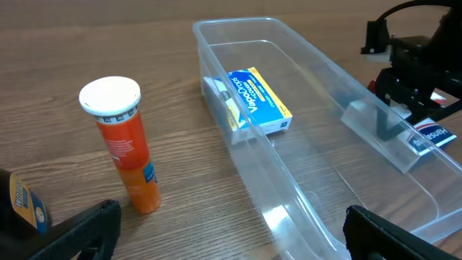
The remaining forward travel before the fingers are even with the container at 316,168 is 161 millimetres.
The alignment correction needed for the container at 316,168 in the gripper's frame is 102 millimetres to the right and 92 millimetres down.
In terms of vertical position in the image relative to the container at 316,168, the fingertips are further down.
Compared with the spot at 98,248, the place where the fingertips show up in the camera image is higher.
